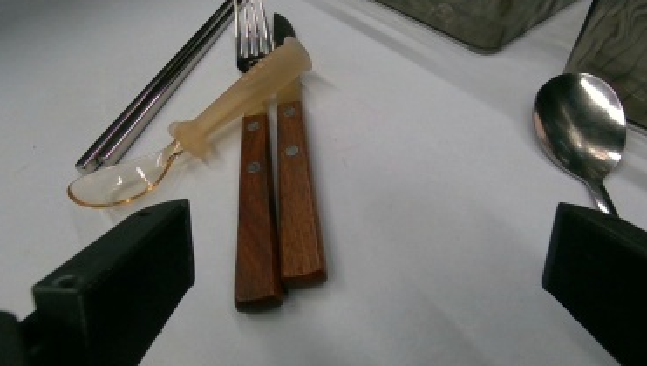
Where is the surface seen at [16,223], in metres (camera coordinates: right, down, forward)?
(-0.140, 0.019, 0.173)

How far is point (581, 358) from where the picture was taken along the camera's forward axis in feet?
0.37

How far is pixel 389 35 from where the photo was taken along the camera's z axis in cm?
23.5

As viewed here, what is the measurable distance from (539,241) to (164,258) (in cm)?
12.8

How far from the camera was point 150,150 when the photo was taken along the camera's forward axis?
0.19 metres

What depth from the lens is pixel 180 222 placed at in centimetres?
7.9

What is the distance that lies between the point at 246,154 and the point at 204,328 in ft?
0.24

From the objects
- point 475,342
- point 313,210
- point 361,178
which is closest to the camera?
point 475,342

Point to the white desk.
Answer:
[447, 264]

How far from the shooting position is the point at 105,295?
0.06 m

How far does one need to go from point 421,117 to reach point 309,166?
0.211ft

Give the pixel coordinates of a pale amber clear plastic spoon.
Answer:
(196, 128)

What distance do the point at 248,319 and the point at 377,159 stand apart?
87 mm

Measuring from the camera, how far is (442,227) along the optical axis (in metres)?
0.15

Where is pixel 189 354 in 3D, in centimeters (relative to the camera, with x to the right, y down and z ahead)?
(-4.5, 5.7, 12.7)

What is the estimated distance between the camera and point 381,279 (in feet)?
0.45

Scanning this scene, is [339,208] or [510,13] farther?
[510,13]

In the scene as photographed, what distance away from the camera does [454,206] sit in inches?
5.97

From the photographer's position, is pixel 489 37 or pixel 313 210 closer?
pixel 313 210

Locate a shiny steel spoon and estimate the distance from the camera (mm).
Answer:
[578,124], 156 mm
